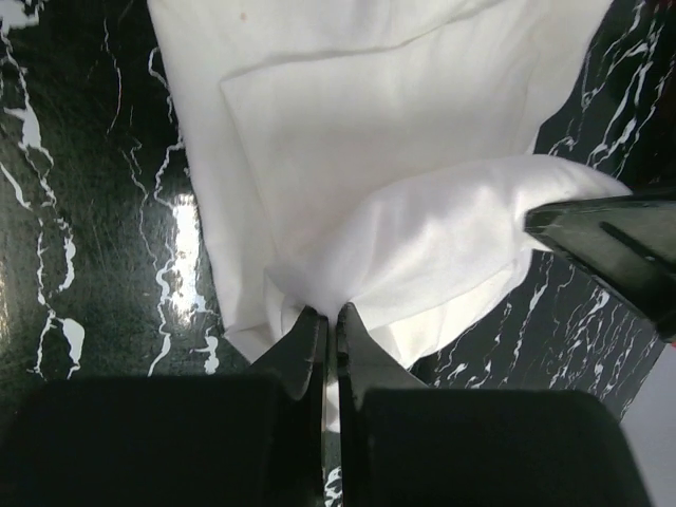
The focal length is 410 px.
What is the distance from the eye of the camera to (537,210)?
204 mm

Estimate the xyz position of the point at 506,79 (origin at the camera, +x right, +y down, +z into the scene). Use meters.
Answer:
(0.102, -0.109, 0.251)

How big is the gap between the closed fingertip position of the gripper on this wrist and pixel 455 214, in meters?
0.072

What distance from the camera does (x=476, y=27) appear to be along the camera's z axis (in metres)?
0.227

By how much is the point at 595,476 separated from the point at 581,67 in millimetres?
319

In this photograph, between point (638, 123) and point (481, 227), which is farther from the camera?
point (638, 123)

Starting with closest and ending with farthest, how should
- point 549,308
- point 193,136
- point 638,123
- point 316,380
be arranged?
1. point 316,380
2. point 193,136
3. point 638,123
4. point 549,308

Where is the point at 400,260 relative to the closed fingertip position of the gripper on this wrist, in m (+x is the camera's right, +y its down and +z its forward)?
(0.026, -0.018, 0.012)

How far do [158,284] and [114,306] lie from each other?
2.4cm

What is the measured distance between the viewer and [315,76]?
7.82 inches

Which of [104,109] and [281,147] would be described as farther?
[281,147]

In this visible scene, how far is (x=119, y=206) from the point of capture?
0.187 metres

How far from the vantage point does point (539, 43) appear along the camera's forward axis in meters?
0.251

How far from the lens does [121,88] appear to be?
0.168 m

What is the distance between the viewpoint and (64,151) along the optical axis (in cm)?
16.8

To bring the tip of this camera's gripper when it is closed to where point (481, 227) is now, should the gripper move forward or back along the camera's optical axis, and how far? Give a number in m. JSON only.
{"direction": "forward", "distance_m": 0.041}

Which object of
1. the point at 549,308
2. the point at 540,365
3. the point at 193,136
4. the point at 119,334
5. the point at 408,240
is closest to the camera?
the point at 408,240

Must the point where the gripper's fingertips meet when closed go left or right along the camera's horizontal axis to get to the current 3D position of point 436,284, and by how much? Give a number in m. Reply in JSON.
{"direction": "right", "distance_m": 0.044}

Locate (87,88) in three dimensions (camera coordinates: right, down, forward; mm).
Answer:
(-101, -68, 163)

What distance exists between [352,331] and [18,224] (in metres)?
0.156

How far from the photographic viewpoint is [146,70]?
17.0cm

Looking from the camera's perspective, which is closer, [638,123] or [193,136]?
[193,136]

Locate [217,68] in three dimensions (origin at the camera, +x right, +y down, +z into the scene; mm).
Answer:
(-54, -83, 179)

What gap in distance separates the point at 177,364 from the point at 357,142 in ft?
0.533

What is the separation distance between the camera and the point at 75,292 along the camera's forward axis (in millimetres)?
194

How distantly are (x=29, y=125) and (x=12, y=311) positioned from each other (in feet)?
0.277

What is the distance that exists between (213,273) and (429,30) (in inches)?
6.79
